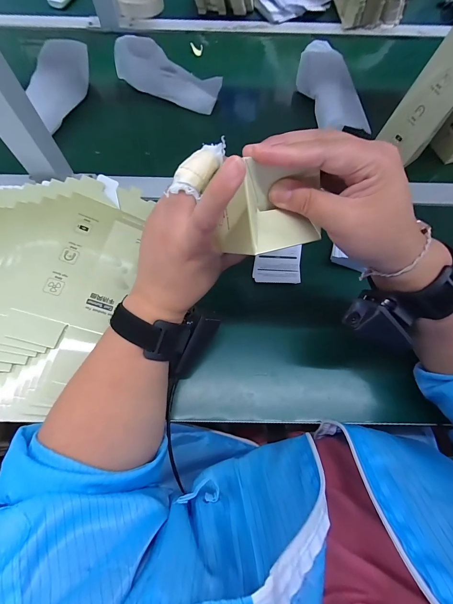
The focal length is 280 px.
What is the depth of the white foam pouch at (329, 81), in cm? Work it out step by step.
Edge pixels: (313, 40), (370, 134)
True size ≈ 18.9 cm
Size in the image = √((370 − 313)² + (134 − 40)²) = 110 px
Depth = focal length × true size ÷ size in the image = 280 × 18.9 ÷ 110 = 48.1 cm
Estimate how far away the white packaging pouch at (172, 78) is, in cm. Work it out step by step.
Edge pixels: (114, 48), (215, 103)
True size ≈ 19.9 cm
Size in the image = √((215 − 114)² + (103 − 48)²) = 115 px
Depth = focal length × true size ÷ size in the image = 280 × 19.9 ÷ 115 = 48.5 cm
